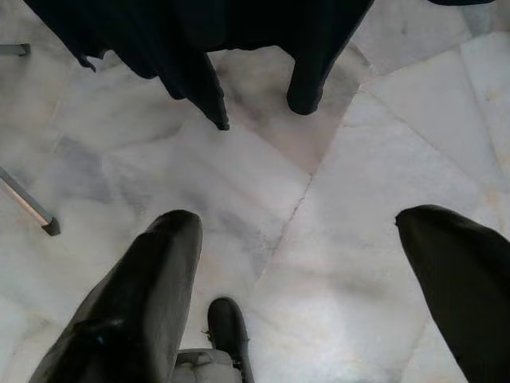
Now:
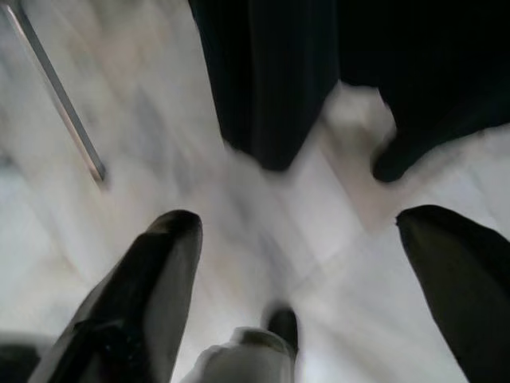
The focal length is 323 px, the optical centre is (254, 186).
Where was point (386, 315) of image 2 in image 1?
[356, 239]
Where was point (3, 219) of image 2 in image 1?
out of view
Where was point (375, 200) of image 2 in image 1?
[308, 147]
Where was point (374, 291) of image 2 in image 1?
[338, 223]
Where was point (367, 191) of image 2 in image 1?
[298, 142]
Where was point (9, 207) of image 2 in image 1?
out of view
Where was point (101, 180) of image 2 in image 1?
[56, 231]
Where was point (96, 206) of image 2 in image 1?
[59, 257]
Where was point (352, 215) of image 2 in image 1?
[294, 168]
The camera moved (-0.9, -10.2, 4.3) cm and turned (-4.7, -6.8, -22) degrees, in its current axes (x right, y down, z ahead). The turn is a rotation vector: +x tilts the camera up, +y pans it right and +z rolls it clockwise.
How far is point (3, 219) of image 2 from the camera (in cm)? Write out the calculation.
Match in image 1: out of view, so can't triangulate
Depth: about 75.4 cm
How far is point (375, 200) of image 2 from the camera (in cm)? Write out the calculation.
Match in image 1: (308, 147)
Lens distortion: small
With the camera's turn undone = (308, 147) rotated by (4.7, 6.8, 22) degrees = (365, 150)
Parallax in y = 150 - 200 = -50 px
Pixels from centre = 150 - 186 = -36 px
Depth = (focal length * move down - pixels from centre * move ahead) / parallax = (323 * (-10.2) - (-36) * 4.3) / (-50) = (-3294.6 - (-154.8)) / (-50) = -3139.8 / (-50) = 62.8 cm
